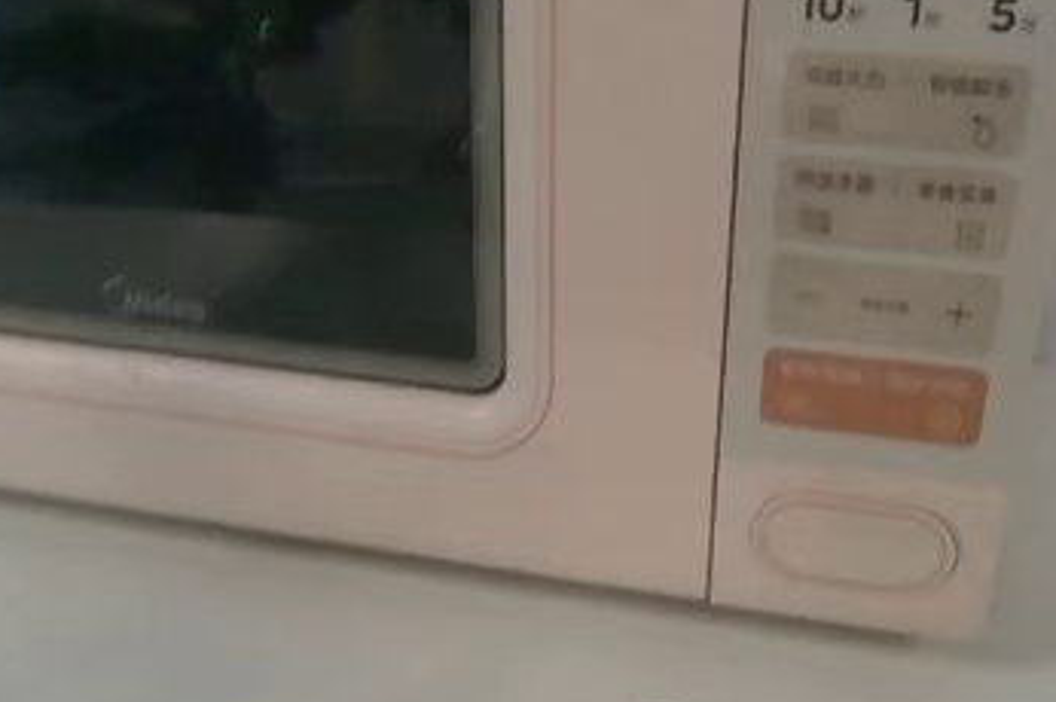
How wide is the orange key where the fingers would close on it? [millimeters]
21
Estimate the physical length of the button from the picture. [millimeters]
56
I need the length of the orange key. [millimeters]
56
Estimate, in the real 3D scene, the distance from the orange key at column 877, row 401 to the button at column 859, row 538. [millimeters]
43
